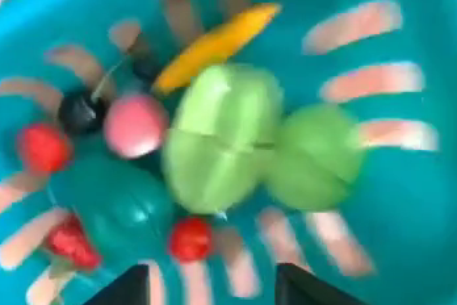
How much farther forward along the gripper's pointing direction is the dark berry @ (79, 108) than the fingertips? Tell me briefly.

Roughly 4.7 inches.

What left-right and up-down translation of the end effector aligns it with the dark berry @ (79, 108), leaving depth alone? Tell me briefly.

2.3 inches left and 1.1 inches up, then it's aligned.

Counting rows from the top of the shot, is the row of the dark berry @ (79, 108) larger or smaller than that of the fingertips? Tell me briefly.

The row number is smaller for the dark berry @ (79, 108).

